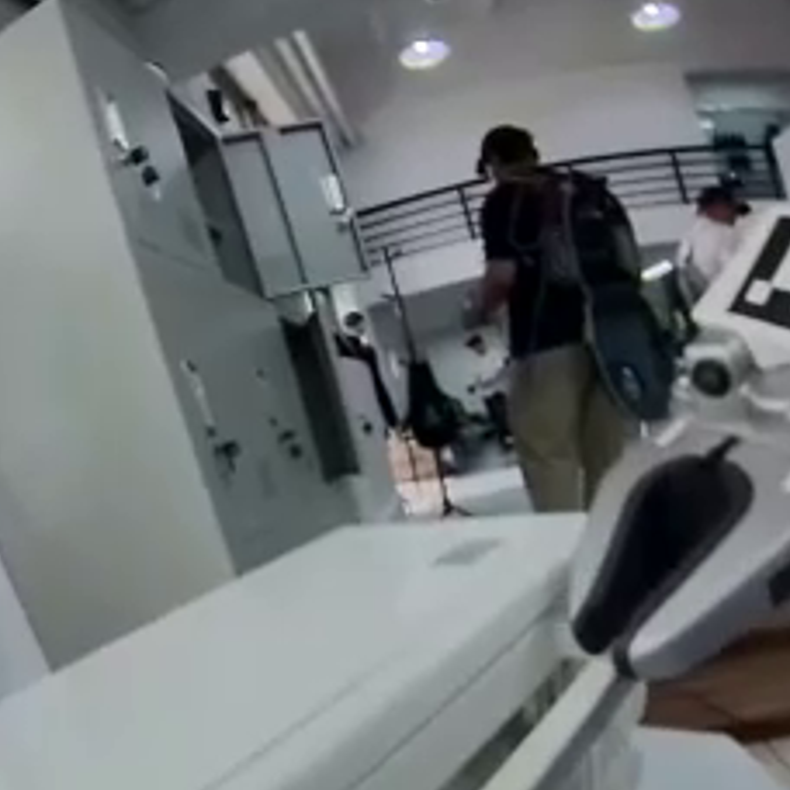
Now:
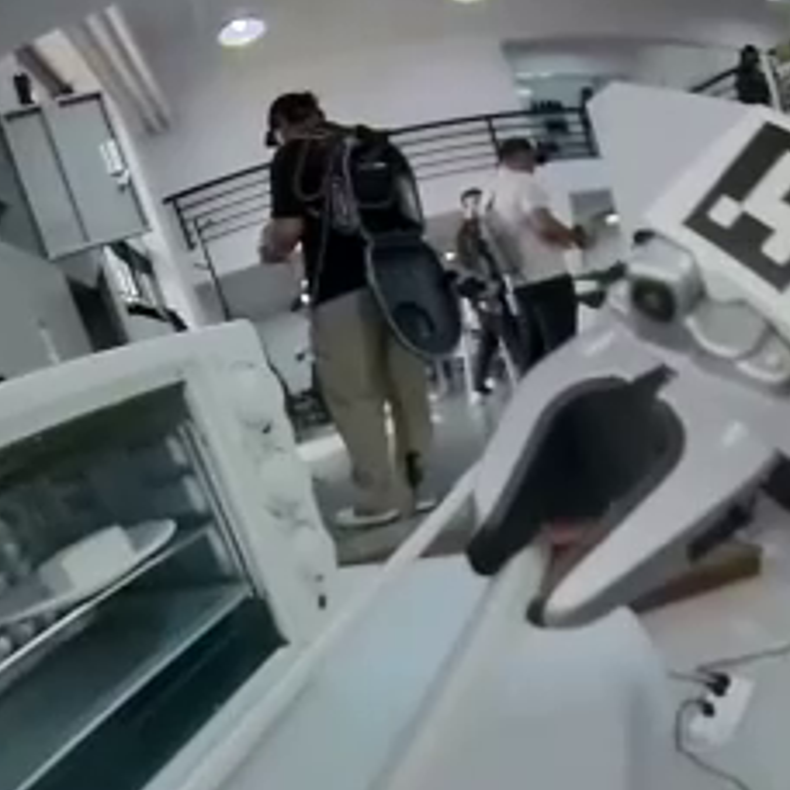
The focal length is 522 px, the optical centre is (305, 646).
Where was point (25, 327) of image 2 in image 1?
[247, 377]
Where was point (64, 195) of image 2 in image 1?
[282, 231]
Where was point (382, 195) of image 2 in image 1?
[599, 245]
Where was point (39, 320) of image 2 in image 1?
[259, 368]
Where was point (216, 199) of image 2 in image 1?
[392, 221]
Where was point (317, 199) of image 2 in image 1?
[534, 248]
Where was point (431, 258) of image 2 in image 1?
[647, 315]
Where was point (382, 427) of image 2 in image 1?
[575, 490]
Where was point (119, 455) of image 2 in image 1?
hidden
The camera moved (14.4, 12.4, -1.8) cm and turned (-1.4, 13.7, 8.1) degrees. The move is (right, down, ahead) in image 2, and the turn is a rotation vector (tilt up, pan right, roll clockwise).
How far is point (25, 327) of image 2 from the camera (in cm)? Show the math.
In image 1: (247, 377)
Lens distortion: too large to triangulate
Depth by eye ≈ 80.6 cm
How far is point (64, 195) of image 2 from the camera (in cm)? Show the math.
In image 1: (282, 231)
Lens distortion: too large to triangulate
Depth by eye ≈ 92.5 cm
